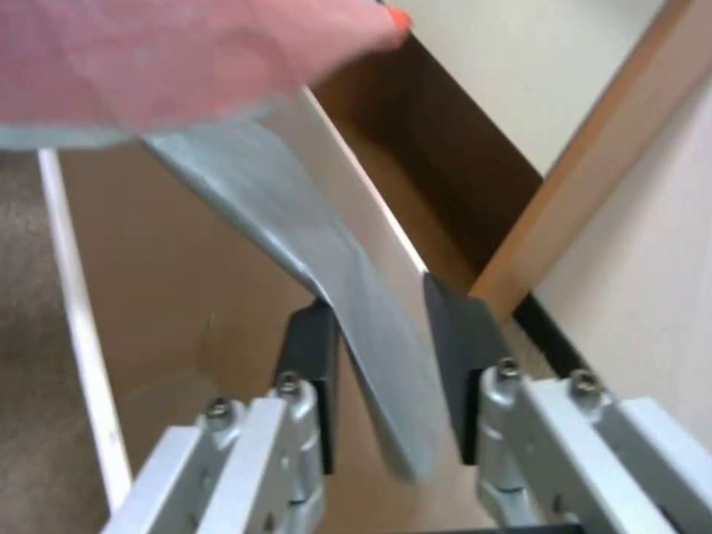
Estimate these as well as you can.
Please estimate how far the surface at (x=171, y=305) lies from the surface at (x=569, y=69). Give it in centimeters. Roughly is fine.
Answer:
37
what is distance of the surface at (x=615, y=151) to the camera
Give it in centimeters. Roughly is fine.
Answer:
38
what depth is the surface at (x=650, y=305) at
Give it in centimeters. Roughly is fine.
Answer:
54
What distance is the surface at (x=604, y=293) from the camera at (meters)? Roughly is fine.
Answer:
0.58
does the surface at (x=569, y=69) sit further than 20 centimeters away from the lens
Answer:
Yes
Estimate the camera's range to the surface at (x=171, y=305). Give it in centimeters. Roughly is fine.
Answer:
31
